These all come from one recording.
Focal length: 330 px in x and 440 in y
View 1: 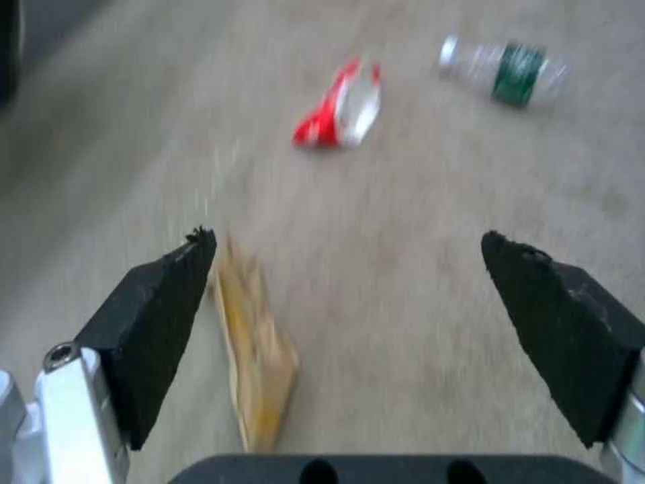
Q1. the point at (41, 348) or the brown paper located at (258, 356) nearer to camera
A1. the brown paper located at (258, 356)

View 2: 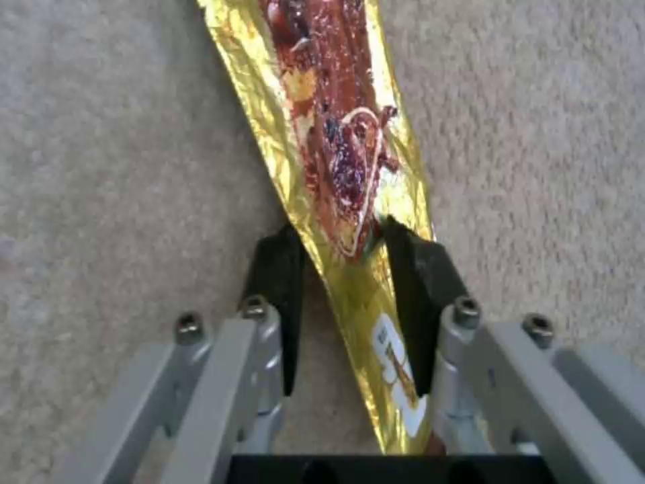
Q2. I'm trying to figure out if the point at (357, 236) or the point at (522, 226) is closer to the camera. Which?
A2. the point at (357, 236)

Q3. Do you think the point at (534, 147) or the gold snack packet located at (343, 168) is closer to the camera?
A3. the gold snack packet located at (343, 168)

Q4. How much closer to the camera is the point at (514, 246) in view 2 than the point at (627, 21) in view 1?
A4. 15.6 inches

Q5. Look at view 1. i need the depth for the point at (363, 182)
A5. about 18.0 inches

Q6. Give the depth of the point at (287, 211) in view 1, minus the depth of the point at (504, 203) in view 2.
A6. 11.4 inches

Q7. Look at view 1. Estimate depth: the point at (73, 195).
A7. about 18.9 inches

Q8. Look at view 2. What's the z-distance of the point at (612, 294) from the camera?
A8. about 6.3 inches

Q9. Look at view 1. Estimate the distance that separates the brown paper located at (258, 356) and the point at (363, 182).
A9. about 9.0 inches

